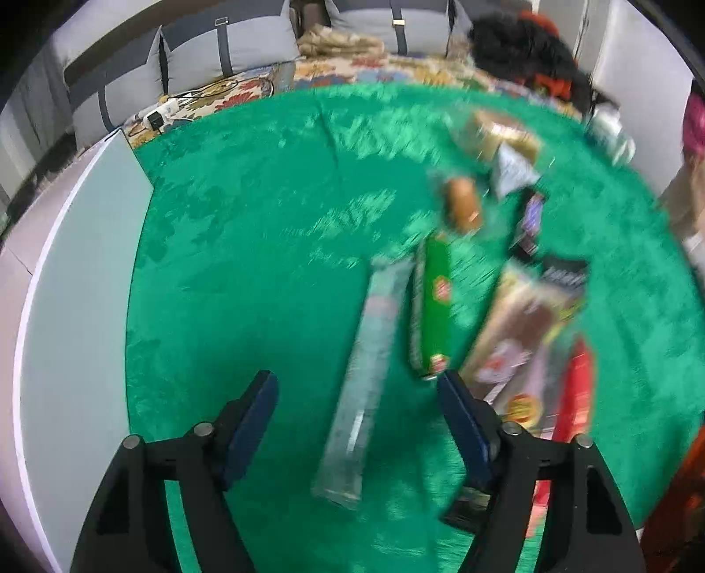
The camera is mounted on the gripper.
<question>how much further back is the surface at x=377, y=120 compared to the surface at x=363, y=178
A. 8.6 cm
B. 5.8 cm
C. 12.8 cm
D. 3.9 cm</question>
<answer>B. 5.8 cm</answer>
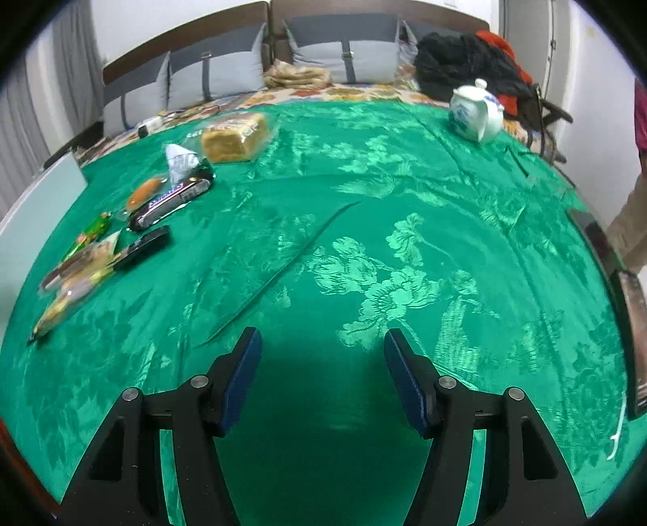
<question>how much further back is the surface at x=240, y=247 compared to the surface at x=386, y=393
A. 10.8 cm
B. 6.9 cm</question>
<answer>B. 6.9 cm</answer>
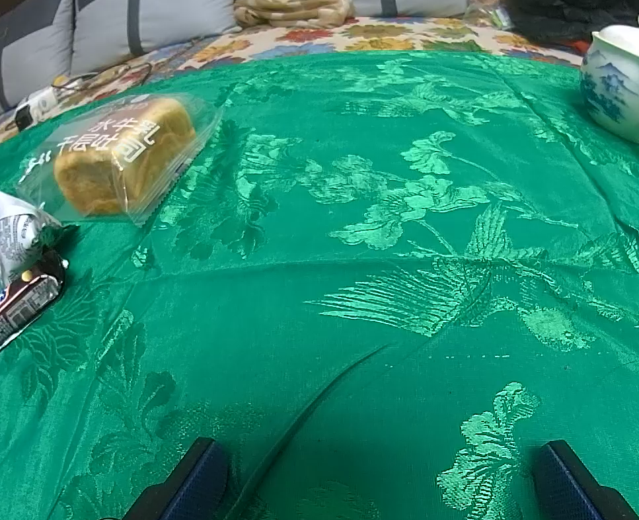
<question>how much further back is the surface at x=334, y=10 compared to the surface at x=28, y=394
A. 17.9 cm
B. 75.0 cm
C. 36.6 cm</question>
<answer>B. 75.0 cm</answer>
